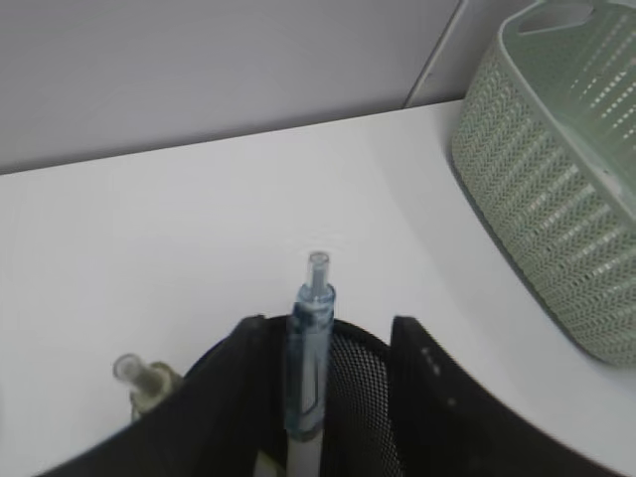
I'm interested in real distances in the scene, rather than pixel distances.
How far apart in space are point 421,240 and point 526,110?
0.092 metres

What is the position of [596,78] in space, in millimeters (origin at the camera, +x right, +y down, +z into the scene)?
(196, -100, 348)

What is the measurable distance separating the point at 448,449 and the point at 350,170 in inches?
9.74

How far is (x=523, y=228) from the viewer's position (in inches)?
11.07

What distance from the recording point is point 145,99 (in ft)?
0.856

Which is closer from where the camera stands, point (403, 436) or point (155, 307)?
point (403, 436)

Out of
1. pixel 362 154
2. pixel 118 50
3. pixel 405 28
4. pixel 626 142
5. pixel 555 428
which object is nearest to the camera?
pixel 118 50

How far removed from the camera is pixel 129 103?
25.9 cm

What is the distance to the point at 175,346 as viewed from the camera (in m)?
0.232

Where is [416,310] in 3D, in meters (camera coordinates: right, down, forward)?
(0.055, 0.050, 0.270)

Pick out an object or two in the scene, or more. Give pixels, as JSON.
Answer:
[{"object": "pen", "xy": [309, 349]}]

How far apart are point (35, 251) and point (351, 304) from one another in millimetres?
159

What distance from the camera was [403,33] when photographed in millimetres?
296

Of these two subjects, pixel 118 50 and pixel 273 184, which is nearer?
pixel 118 50

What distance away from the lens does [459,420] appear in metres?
0.074

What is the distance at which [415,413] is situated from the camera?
0.306 feet

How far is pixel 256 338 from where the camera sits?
0.338 ft

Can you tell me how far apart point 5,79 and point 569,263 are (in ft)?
0.941
